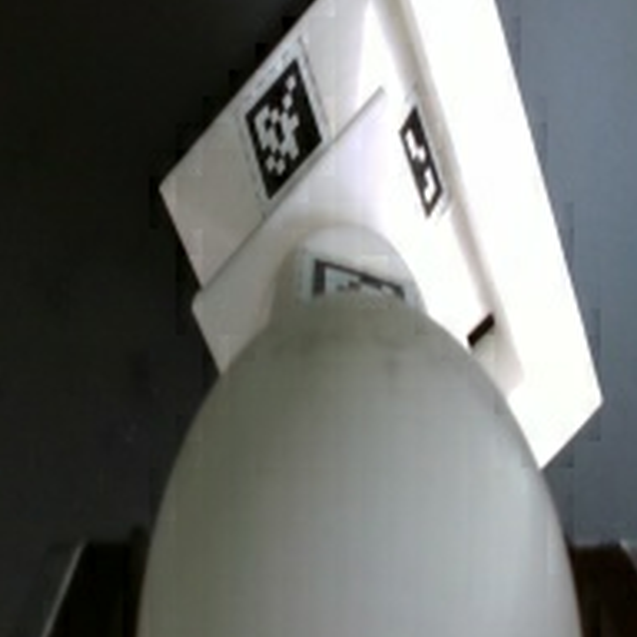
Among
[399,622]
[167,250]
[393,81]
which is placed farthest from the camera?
[167,250]

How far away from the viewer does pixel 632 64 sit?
7.41 inches

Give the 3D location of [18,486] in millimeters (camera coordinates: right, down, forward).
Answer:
(-119, 37, 209)

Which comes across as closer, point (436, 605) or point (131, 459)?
point (436, 605)

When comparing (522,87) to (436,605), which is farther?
(522,87)

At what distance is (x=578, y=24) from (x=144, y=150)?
155 millimetres

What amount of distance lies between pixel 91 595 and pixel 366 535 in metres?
0.045

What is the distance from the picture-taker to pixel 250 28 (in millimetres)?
179

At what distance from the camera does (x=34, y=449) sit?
20.6 centimetres

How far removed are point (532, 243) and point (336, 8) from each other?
7.5 centimetres

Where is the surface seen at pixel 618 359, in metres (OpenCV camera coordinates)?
(0.120, 0.009, 0.211)

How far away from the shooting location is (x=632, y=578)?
8.3 centimetres

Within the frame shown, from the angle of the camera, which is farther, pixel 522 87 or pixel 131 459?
pixel 131 459

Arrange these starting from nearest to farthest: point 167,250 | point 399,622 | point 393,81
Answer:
point 399,622 < point 393,81 < point 167,250

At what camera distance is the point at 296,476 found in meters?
0.068

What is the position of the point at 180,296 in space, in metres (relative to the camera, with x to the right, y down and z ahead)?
(-0.052, -0.005, 0.197)

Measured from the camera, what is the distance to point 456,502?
0.068 metres

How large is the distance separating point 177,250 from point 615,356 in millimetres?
173

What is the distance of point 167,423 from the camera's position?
206mm

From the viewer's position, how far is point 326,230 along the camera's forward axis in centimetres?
13.6

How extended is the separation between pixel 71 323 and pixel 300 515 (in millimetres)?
159

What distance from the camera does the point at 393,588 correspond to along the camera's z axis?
65 mm

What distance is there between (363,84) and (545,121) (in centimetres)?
7.1
